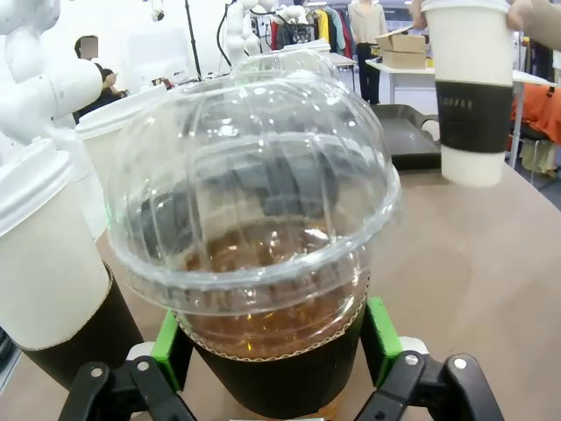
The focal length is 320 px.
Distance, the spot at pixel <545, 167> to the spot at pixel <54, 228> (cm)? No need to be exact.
297 cm
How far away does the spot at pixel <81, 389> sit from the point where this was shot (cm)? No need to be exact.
7 cm
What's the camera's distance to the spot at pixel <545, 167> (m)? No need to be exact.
1.95 m
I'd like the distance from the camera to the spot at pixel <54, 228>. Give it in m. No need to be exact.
0.11 m
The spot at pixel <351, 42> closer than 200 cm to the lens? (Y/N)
N
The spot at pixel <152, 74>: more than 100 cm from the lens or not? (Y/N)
Y
